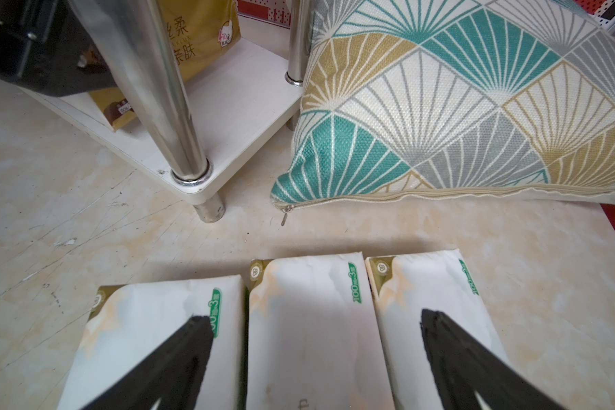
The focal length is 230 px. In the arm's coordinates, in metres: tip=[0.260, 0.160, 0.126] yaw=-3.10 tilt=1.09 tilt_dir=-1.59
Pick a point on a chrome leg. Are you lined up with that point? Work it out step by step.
Chrome leg: at (176, 124)
Spot straight below the gripper: (305, 347)
Offset right in the image ≈ -0.090 m
Offset up in the image ≈ 0.103 m
Image right, in the arm's axes = (cos(yaw), sin(yaw)) = (cos(-3.10), sin(-3.10)) = (-0.999, -0.042)
Image up, in the arm's axes = (-sin(yaw), cos(yaw)) = (0.042, -0.999)
Move = offset right * image right + offset up * image up = -0.090 * (-0.999, -0.042) + 0.103 * (0.042, -0.999) = (0.094, -0.099) m
Goal = tip + move = (0.260, 0.160) + (0.094, -0.099) = (0.354, 0.061) m
Distance to move = sqrt(0.094^2 + (-0.099)^2) = 0.137 m
Lined up (within 0.02 m)? 0.137 >= 0.02, so no
